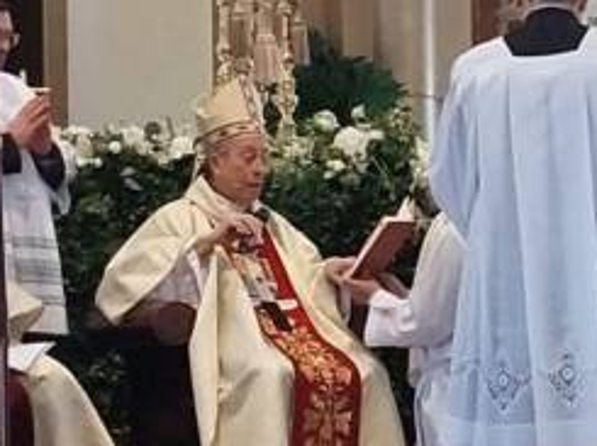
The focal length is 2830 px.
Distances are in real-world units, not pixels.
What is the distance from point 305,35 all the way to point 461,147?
16.0ft

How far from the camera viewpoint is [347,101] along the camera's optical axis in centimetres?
1089

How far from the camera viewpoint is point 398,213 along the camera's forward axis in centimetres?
952

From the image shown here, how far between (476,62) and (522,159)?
0.28m

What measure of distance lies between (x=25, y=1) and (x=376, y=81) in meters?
5.46

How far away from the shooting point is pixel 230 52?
10.2 m

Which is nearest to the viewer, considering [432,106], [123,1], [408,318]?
[408,318]

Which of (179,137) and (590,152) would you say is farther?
(179,137)

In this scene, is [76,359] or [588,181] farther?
[76,359]

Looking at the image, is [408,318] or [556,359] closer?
[556,359]

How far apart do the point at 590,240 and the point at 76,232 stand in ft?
11.3

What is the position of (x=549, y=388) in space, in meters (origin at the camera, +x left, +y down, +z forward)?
(-0.55, 0.36, 6.15)

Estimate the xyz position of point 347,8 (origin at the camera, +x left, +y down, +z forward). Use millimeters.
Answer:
(-214, -943, 12442)

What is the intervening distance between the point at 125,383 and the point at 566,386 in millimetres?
3356

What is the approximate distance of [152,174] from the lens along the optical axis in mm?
9629

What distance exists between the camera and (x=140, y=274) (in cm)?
879

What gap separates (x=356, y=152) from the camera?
9.84 m

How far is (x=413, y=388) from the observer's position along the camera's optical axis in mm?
9290

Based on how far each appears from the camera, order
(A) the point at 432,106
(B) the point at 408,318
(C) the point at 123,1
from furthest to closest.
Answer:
(C) the point at 123,1
(A) the point at 432,106
(B) the point at 408,318

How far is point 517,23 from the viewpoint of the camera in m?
6.61

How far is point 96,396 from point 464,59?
3162 millimetres

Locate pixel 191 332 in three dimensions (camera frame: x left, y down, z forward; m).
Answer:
(0.33, 0.33, 8.64)

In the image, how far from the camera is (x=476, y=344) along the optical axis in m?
6.33
